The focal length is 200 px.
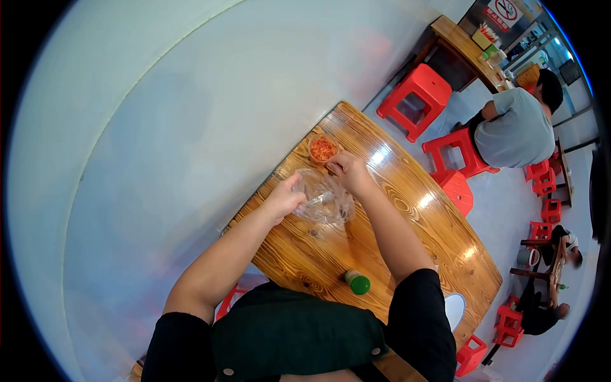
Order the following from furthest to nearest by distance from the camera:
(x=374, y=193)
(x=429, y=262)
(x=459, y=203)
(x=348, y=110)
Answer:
1. (x=459, y=203)
2. (x=348, y=110)
3. (x=374, y=193)
4. (x=429, y=262)

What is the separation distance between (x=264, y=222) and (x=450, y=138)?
1.467 metres

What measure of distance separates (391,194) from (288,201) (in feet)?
1.132

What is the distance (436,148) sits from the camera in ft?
4.095

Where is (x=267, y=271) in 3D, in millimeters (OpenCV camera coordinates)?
(-112, 214, 509)

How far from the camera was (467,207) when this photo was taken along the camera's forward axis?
0.930 meters

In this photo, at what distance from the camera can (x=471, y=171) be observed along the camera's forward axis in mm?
965

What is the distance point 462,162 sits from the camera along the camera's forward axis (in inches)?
51.31

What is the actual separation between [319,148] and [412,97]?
144.5 cm

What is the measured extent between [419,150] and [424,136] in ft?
0.454

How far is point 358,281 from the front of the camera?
0.443 meters

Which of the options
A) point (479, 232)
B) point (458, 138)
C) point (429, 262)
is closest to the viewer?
point (429, 262)

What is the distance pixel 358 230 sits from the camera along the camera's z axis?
53.8 centimetres

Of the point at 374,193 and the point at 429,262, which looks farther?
the point at 374,193

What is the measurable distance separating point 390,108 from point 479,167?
0.782 meters

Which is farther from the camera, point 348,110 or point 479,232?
point 479,232

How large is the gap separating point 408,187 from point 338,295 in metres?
0.392

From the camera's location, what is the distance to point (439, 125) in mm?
1445

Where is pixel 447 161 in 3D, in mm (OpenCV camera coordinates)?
(1225, -287, 1389)

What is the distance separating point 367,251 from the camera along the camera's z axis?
529mm

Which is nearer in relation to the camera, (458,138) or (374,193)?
(374,193)

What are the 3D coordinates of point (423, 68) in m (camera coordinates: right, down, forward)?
(0.794, -0.863, 0.961)

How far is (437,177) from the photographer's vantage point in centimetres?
120.2
